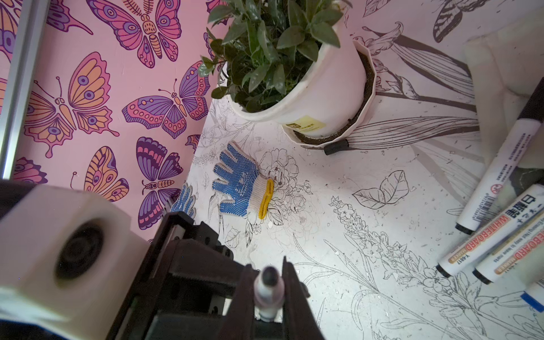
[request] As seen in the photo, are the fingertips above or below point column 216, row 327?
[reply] above
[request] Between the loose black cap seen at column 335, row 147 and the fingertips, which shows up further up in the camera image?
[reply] the loose black cap seen at column 335, row 147
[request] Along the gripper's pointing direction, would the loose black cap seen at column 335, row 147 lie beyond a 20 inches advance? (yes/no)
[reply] no
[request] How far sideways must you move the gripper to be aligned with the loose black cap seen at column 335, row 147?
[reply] 4.1 inches right
